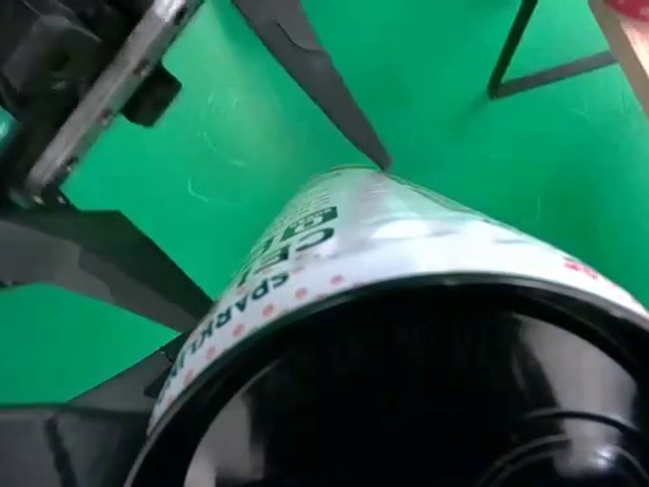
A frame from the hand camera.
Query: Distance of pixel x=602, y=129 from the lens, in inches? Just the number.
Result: 12.9
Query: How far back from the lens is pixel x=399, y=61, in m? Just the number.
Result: 0.363
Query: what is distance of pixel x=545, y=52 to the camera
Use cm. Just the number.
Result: 34.8
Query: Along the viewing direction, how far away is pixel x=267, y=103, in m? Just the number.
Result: 0.371
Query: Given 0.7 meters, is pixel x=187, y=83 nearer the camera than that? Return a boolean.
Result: True
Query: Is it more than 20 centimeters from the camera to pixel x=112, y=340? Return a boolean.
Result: True
